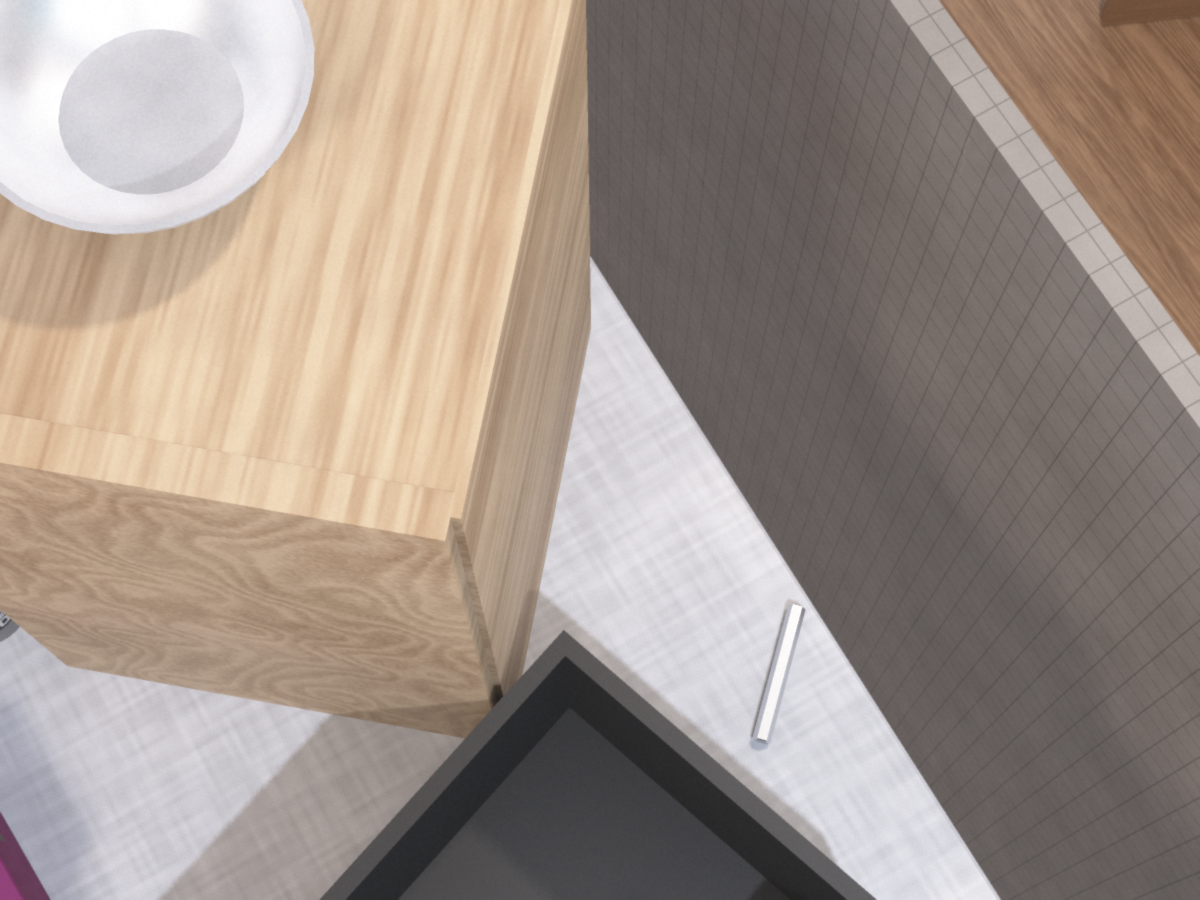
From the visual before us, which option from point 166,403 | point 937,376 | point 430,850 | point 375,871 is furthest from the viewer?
point 937,376

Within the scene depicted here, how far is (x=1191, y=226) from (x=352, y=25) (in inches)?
58.35

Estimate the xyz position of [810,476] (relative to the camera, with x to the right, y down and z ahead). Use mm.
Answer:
(163, 21, 1532)

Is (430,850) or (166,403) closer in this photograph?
(166,403)

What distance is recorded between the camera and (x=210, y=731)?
3.245 feet

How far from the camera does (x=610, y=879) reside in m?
0.962

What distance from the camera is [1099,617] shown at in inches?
43.89

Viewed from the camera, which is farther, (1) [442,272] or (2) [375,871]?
(2) [375,871]

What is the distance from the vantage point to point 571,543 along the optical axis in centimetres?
102.0

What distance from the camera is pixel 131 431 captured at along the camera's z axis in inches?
25.59

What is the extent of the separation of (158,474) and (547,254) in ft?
0.635

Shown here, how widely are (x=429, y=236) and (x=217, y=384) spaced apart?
3.43 inches

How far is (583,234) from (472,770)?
249 mm

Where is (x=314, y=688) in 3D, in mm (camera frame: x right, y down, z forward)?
(-134, 112, 932)

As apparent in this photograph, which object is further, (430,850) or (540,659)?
(430,850)

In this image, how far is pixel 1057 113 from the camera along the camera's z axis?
2.050 meters

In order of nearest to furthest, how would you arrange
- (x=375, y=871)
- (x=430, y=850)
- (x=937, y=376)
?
(x=375, y=871), (x=430, y=850), (x=937, y=376)

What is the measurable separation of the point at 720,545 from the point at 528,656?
114mm

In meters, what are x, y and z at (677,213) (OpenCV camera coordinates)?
(0.059, -0.179, 1.497)

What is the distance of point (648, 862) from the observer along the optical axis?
37.99 inches

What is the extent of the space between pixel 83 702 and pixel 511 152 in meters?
0.450

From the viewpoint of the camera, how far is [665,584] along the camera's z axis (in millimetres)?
1013

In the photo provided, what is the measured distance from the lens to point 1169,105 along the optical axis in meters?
2.053
